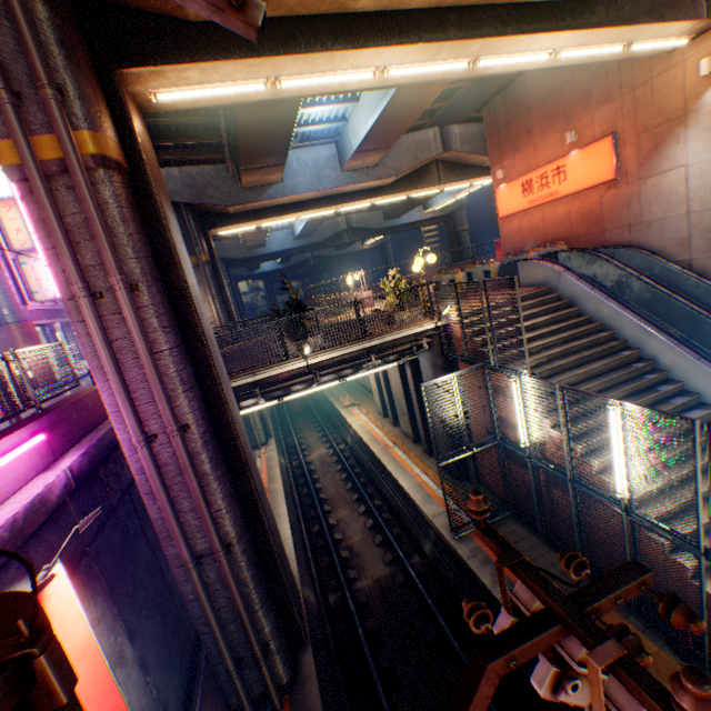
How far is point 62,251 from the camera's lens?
17.3 ft

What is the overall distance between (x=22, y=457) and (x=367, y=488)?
42.0 ft

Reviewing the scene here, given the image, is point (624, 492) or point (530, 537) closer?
point (624, 492)

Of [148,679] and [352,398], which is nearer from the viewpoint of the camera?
[148,679]

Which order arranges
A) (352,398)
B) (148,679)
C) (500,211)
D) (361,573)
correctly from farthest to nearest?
(352,398) → (500,211) → (361,573) → (148,679)

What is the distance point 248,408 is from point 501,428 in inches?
327

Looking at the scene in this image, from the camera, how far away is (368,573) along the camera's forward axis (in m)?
11.7

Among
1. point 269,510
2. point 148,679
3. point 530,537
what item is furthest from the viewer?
point 530,537

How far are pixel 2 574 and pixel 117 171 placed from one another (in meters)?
5.84

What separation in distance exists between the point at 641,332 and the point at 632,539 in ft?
18.9

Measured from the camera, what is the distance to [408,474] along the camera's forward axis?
14.5 metres

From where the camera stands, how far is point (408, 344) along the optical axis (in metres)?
12.1

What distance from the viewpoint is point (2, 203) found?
2384cm

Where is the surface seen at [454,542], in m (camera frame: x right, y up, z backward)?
(2.94, -5.54, -10.52)

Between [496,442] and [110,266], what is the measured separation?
33.6 feet

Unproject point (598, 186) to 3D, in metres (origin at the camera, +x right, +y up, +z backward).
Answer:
(9.64, 6.73, -14.12)

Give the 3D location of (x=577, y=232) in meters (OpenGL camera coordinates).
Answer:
(9.82, 5.44, -15.75)

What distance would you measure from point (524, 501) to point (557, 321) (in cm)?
568

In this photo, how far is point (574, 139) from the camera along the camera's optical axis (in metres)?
14.6

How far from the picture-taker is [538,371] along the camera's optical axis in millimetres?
9648

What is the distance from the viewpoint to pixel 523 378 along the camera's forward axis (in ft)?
31.3

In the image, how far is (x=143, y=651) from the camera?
6.71m

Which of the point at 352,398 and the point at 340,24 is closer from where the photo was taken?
the point at 340,24
